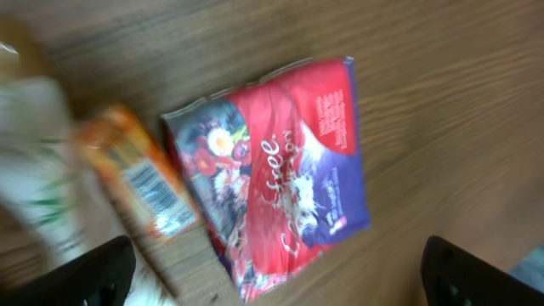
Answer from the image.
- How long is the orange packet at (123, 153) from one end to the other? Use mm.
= 68
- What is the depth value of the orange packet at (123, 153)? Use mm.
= 122
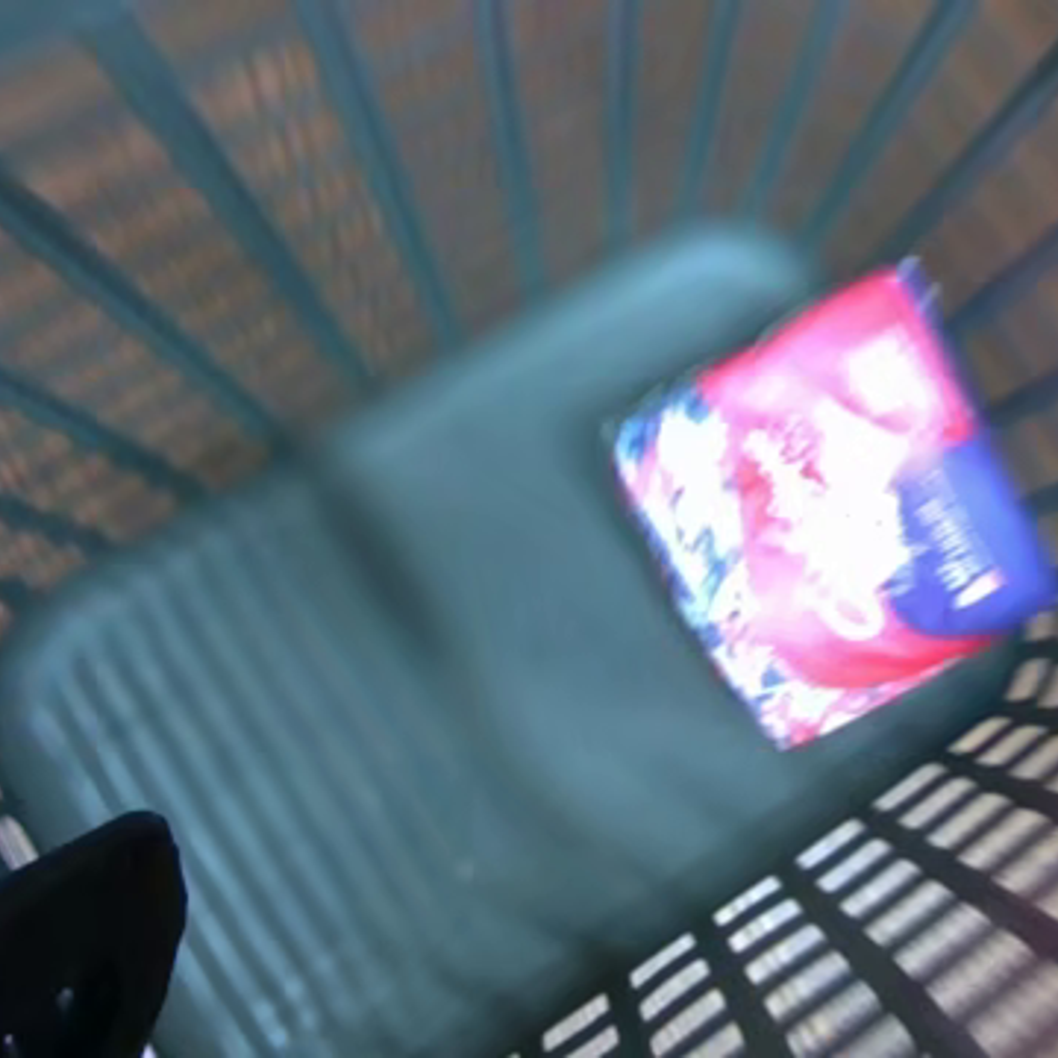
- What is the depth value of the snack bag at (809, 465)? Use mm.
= 319
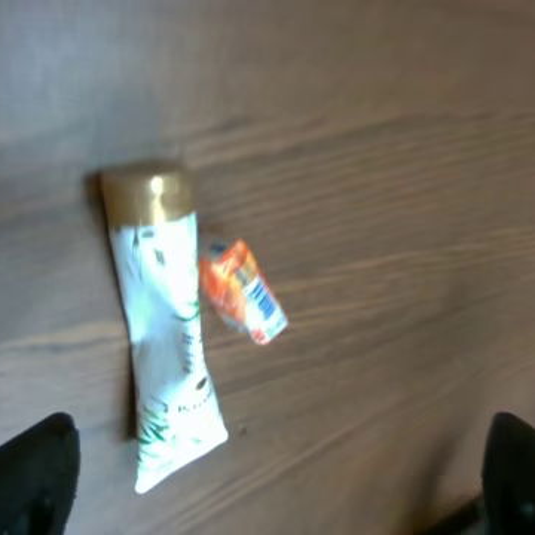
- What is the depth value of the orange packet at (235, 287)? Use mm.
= 293
